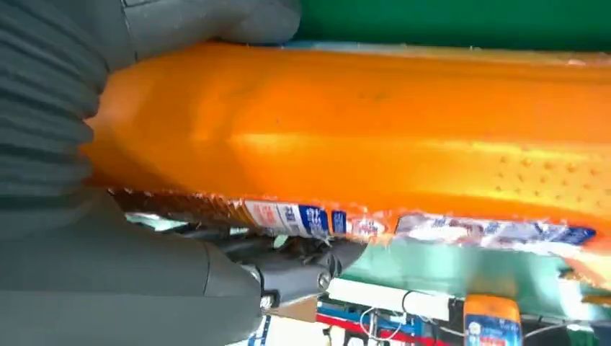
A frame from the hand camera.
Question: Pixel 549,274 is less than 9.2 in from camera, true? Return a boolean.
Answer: False

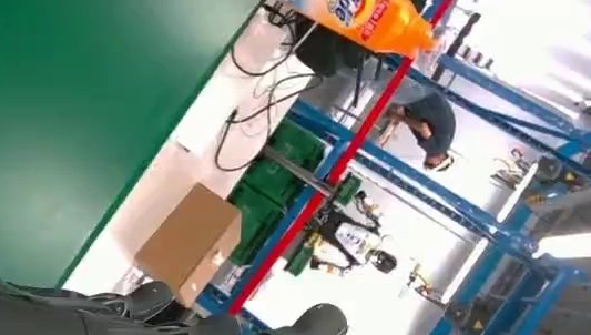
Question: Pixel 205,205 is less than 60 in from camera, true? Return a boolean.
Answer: True

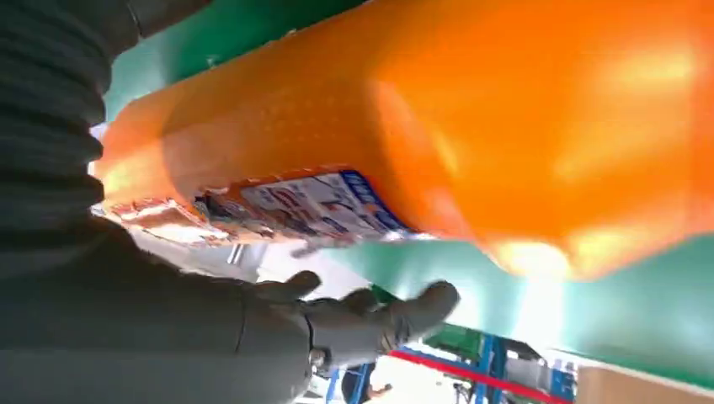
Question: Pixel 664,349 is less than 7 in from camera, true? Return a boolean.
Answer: False

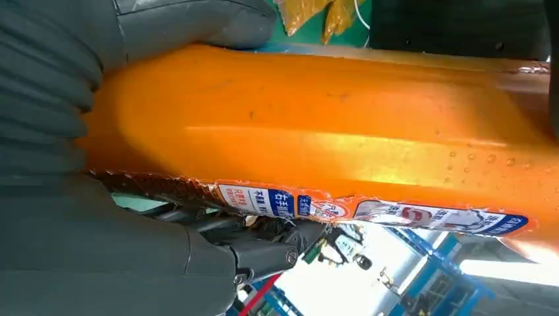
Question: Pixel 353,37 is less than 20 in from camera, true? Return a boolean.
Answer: False

